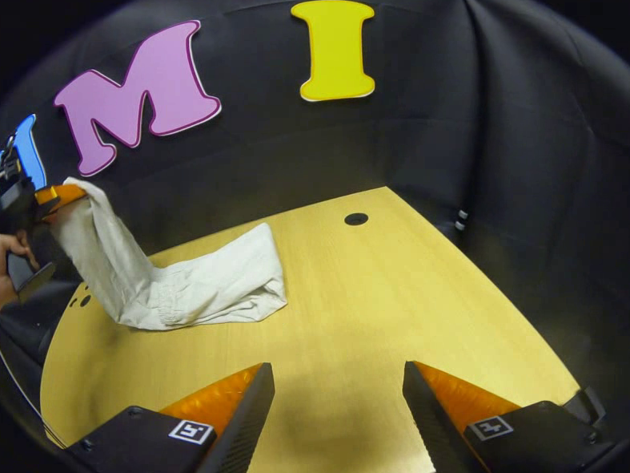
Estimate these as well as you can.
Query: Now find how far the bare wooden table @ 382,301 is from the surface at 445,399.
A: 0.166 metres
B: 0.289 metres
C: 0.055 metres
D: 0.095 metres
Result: B
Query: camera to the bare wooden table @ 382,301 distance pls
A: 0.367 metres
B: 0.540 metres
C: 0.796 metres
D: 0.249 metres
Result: A
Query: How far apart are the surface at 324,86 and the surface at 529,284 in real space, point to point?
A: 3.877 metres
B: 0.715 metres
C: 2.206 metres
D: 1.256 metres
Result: B
